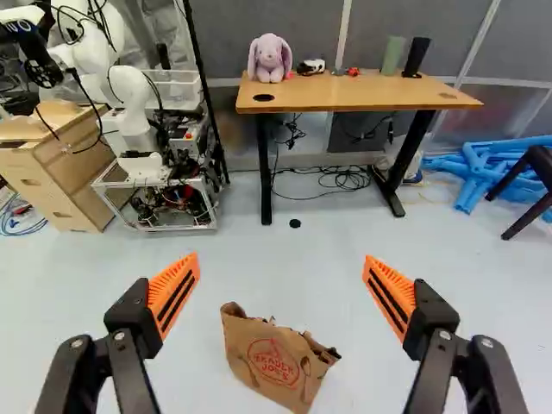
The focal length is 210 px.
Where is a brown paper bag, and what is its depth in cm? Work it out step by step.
Position in the image: (274, 360)
Edge pixels: (221, 326), (320, 383)
Span in pixels = sqrt((320 - 221)^2 + (383 - 326)^2) = 114 px
True span: about 34.5 cm
Depth = focal length * true span / span in pixels = 210 * 34.5 / 114 = 63.6 cm
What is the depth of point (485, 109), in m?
1.54
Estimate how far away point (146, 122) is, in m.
0.85
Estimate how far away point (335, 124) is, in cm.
146.3
